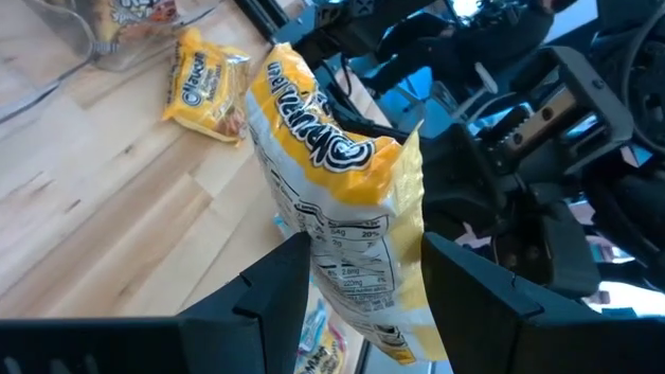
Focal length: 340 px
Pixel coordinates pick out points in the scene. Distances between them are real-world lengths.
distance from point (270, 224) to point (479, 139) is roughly 322 millimetres
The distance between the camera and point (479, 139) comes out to 220 millimetres.
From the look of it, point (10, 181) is 282 millimetres from the camera.
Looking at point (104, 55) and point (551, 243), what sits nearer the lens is point (551, 243).
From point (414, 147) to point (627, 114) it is 143 millimetres.
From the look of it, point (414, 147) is 96 millimetres from the camera.
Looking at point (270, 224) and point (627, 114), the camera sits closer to point (627, 114).
